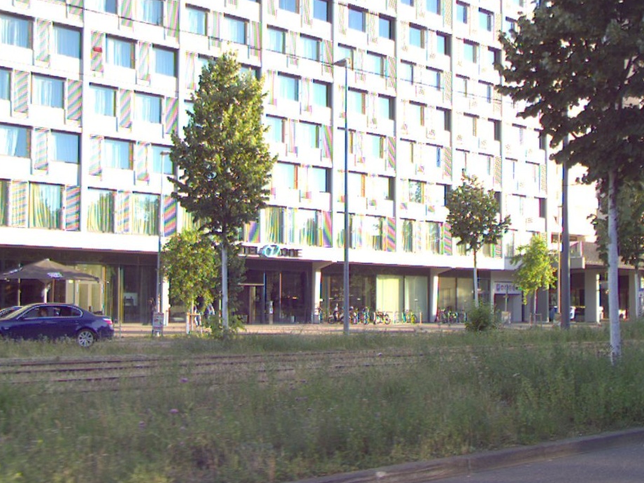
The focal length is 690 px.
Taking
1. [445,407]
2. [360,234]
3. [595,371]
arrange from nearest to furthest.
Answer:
[445,407]
[595,371]
[360,234]

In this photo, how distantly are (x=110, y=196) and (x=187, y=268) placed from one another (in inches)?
337

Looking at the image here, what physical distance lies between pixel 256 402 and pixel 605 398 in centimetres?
391

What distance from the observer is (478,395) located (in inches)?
319

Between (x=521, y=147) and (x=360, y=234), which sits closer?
(x=360, y=234)

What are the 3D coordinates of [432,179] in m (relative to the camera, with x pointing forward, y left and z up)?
(53.41, -8.20, 4.42)

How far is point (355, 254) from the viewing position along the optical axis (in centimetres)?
4831

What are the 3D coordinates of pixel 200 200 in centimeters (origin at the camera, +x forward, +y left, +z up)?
(1802, 324, 103)

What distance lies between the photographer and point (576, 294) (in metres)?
74.9

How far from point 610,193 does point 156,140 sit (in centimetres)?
3352

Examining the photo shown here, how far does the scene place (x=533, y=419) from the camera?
6933 mm

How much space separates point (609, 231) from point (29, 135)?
1285 inches

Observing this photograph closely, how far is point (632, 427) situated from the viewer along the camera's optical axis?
740cm

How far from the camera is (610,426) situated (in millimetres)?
7296

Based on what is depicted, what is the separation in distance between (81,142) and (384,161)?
22141mm

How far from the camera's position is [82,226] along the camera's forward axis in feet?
121

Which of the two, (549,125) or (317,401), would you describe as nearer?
(317,401)

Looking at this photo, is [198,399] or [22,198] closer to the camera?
[198,399]

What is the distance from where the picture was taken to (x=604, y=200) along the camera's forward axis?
10.0m

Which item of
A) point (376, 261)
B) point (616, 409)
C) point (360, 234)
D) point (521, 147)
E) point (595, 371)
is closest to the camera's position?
point (616, 409)

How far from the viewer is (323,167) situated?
158ft

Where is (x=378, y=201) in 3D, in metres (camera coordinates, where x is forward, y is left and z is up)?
(50.14, -3.96, 2.71)

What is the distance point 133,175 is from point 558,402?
1348 inches
